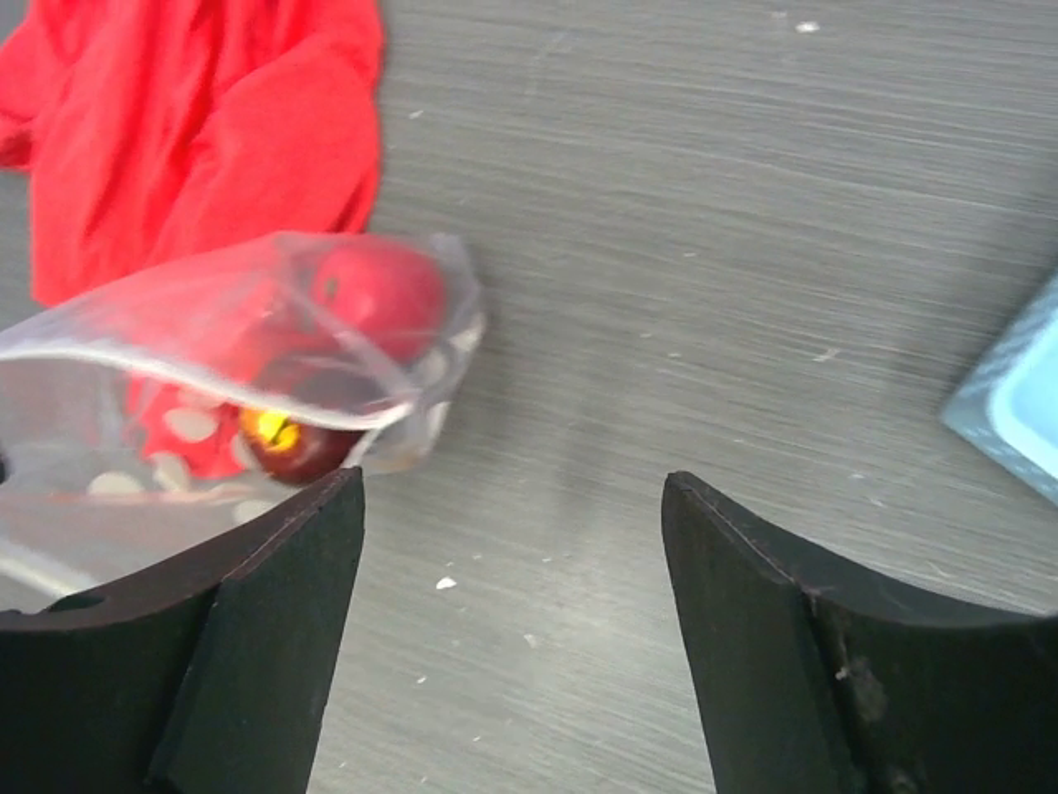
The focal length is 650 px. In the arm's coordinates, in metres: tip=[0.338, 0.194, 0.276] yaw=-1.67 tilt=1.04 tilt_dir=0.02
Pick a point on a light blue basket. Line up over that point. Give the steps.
Light blue basket: at (1004, 406)
Spot straight below the gripper: (599, 498)
Gap right in the image ≈ 0.189 m
Gap up in the image ≈ 0.038 m
Image right, in the arm's axes = (cos(yaw), sin(yaw)) = (cos(-1.67), sin(-1.67)) = (-0.099, -0.995)
Image up, in the arm's axes = (-sin(yaw), cos(yaw)) = (0.995, -0.099)
Move = gap right × image right + gap up × image up = 0.189 × (-0.099, -0.995) + 0.038 × (0.995, -0.099) = (0.019, -0.192) m
Goal = tip + move = (0.338, 0.194) + (0.019, -0.192) = (0.357, 0.002) m
Distance to move = √(0.019² + (-0.192)²) = 0.193 m
Lined up to begin with (within 0.02 m)? 0.193 ≥ 0.02, so no
